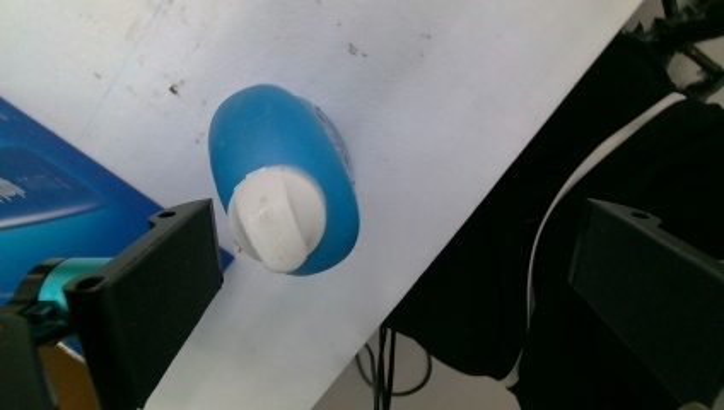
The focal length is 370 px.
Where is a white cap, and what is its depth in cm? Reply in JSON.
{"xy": [279, 219], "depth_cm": 11.4}
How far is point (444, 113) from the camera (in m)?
0.304
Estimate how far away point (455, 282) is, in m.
0.429
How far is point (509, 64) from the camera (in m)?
0.299
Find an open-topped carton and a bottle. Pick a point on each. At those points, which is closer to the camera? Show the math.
Open-topped carton: pixel (52, 187), depth ≈ 23.2 cm
Bottle: pixel (286, 171), depth ≈ 12.1 cm
Compare the depths: 12.1 < 23.2
Answer: bottle
